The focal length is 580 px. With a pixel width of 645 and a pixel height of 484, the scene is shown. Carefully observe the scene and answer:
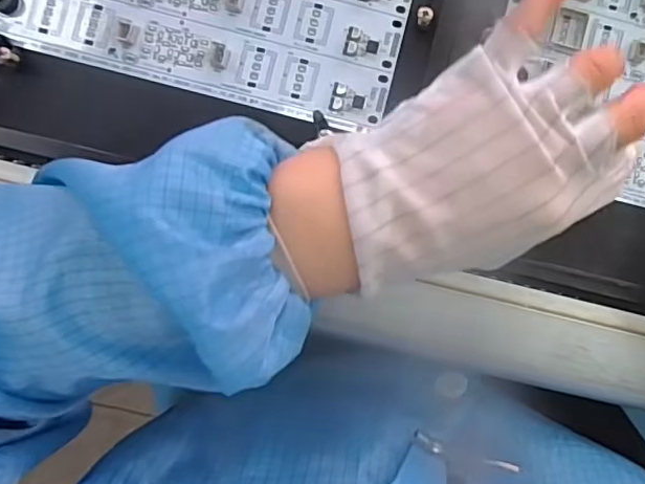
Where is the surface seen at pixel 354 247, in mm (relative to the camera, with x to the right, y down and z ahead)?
(13, 1, 223)

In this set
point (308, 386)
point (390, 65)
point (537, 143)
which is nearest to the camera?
point (537, 143)

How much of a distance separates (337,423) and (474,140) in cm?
15.6

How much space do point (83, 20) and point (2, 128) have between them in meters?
0.067

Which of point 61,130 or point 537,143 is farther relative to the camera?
point 61,130

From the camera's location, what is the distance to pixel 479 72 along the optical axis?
0.221 meters

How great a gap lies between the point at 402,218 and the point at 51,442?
17.6 cm

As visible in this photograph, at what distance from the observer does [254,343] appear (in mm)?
210

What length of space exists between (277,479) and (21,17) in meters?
0.253

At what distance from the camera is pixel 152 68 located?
301 millimetres

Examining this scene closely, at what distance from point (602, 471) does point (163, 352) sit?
8.82 inches

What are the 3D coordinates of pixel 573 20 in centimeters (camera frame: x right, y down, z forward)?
(13.4, -11.8, 28.6)

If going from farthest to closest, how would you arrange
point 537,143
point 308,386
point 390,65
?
point 308,386, point 390,65, point 537,143

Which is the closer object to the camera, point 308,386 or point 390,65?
point 390,65

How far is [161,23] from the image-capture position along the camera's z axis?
29.8 cm

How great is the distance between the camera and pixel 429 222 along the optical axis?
0.223 meters

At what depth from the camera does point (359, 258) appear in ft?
0.737

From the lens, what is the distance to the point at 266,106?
0.300m

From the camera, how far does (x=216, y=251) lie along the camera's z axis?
20.1 centimetres

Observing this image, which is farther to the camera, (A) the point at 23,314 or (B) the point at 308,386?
(B) the point at 308,386

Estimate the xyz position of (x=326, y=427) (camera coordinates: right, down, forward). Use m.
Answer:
(0.004, 0.087, 0.295)

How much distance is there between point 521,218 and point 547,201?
12 mm

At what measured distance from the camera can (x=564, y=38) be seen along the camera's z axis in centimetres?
28.7
